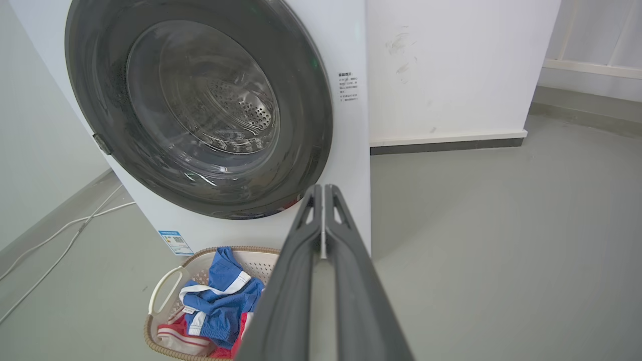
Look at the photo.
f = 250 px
Q1. Which sits further from the lens, the spot at pixel (x=325, y=109) or the spot at pixel (x=419, y=151)?
A1. spot at pixel (x=419, y=151)

Q2. How far is the spot at pixel (x=427, y=202) away from the spot at pixel (x=69, y=184) (centimetres)? Leave out the unit.
A2. 154.1

Q3. Which is closest to the camera between the spot at pixel (x=427, y=202) and the spot at pixel (x=163, y=82)?
A3. spot at pixel (x=163, y=82)

Q4. The spot at pixel (x=69, y=184) closer than the spot at pixel (x=481, y=171)? Reply YES or NO.
A4. NO.

Q5. Let me know the depth of the spot at pixel (x=401, y=206). I need it in centimetres. Leave out the unit.
A5. 86.3

